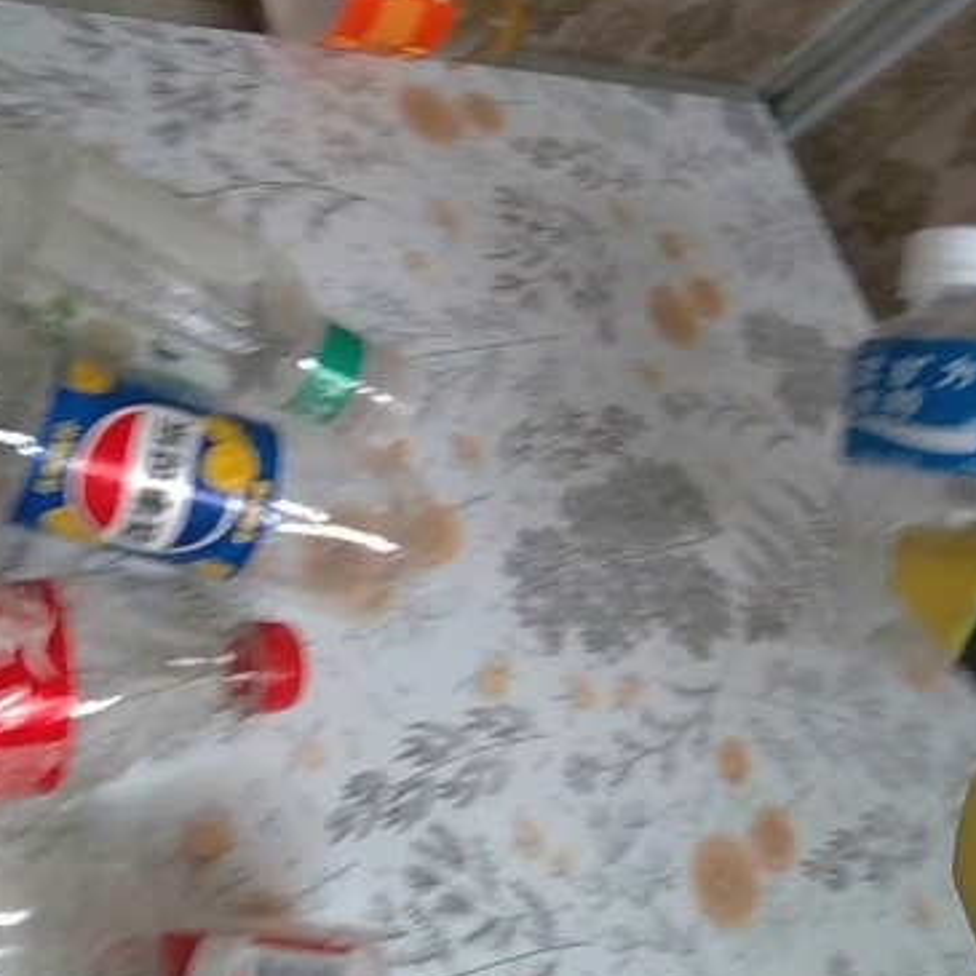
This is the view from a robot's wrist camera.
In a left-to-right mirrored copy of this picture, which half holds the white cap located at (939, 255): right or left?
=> Left.
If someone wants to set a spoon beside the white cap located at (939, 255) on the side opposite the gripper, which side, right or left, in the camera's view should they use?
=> Right.
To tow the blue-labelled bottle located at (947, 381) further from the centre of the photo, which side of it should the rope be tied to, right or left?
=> Right.
